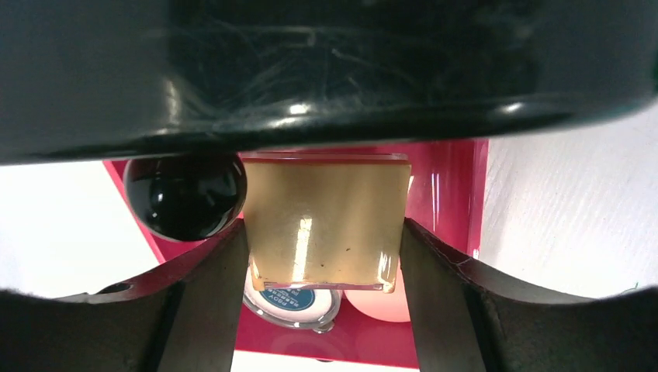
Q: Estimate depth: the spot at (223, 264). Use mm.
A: I'd estimate 105 mm.
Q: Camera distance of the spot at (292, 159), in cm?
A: Depth: 13 cm.
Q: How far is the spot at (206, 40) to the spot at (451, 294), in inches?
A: 3 in or so.
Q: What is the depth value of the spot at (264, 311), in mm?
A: 208 mm, roughly.
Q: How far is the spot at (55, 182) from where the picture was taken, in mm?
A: 301 mm from the camera.
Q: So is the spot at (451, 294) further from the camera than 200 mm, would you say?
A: no
